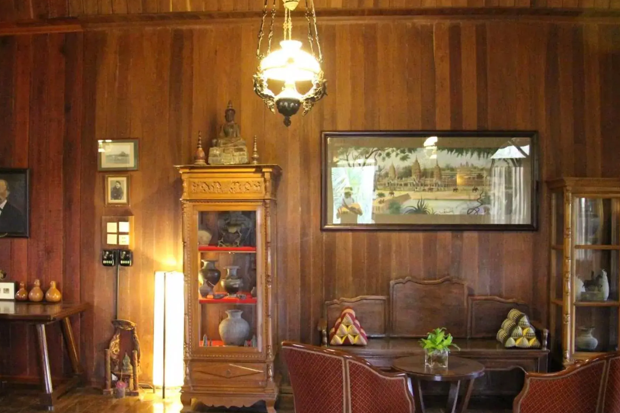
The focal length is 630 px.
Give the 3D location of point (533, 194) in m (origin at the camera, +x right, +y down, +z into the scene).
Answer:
(1.93, -0.11, 5.67)

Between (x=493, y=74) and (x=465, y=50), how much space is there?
1.09ft

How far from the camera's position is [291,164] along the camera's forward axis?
5.65 meters

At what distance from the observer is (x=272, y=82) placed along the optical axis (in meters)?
5.80

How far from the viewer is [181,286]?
5359 mm

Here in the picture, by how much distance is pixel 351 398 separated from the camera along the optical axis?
12.7 ft

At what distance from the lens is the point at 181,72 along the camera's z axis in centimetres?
569

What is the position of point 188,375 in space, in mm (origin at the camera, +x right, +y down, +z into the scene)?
(-1003, 1389, 5146)

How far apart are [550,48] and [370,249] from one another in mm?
2381

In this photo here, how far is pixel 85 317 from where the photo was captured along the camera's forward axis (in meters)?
5.69

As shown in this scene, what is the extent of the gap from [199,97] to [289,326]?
2.22 metres

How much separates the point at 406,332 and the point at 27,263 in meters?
3.51

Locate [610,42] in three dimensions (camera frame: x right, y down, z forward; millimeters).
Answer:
(2630, -1442, 5760)

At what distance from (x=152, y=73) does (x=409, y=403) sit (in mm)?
3611

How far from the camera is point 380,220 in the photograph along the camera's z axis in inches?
222

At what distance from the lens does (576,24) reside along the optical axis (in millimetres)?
5771

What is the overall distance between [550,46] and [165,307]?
407cm

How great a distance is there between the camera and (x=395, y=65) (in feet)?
18.7
